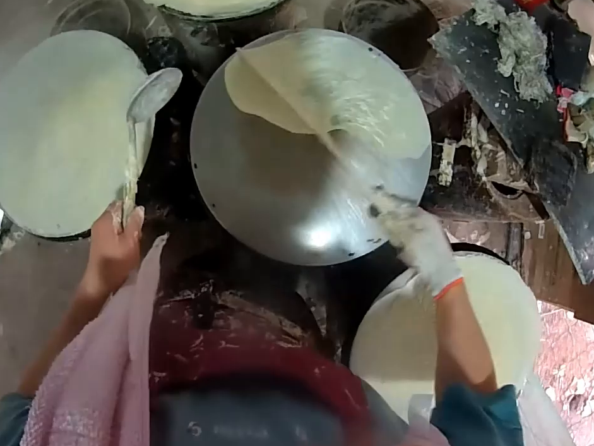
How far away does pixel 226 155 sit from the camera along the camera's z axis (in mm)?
597

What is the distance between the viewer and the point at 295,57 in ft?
1.921

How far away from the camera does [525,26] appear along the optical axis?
0.569 m

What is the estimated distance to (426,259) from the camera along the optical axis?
0.506 metres

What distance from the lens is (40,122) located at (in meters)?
0.561

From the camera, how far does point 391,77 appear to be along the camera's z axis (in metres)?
0.605

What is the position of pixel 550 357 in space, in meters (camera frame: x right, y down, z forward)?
(1.265, 0.659, 1.546)

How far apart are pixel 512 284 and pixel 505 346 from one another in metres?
0.140

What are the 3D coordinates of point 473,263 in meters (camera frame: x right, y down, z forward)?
(0.302, 0.069, 0.614)

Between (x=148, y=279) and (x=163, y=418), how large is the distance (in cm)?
11.6

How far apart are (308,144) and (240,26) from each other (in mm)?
332

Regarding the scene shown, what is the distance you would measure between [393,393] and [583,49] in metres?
0.770

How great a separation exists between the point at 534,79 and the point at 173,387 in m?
0.752

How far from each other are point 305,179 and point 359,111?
14.1 cm

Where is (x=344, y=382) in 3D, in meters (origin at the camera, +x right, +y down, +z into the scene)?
(0.045, 0.149, 0.341)

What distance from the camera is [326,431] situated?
0.827 feet

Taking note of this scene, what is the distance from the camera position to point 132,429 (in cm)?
17.6

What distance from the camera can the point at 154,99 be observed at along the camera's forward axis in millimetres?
494
